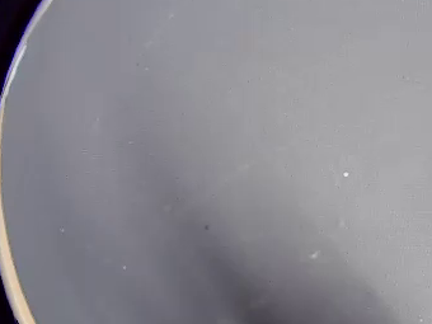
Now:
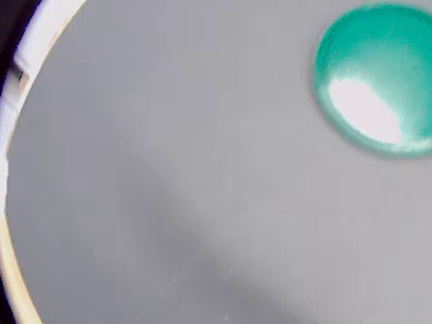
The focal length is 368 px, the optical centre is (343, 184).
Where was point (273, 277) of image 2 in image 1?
[418, 197]
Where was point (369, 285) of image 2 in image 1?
out of view
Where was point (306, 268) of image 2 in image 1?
out of view
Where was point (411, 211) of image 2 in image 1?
out of view
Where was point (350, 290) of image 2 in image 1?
out of view
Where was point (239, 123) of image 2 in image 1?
out of view
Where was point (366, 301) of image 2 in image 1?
out of view
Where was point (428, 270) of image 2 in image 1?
out of view
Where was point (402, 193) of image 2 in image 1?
out of view
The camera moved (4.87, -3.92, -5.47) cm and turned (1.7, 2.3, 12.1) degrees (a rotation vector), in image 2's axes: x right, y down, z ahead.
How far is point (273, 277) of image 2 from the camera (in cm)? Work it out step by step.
Same point in image 1: (418, 197)
Lens distortion: too large to triangulate
Depth by eye ≈ 15.6 cm
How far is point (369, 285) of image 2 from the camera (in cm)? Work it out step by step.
Same point in image 1: out of view, so can't triangulate
Depth by eye ≈ 15.9 cm
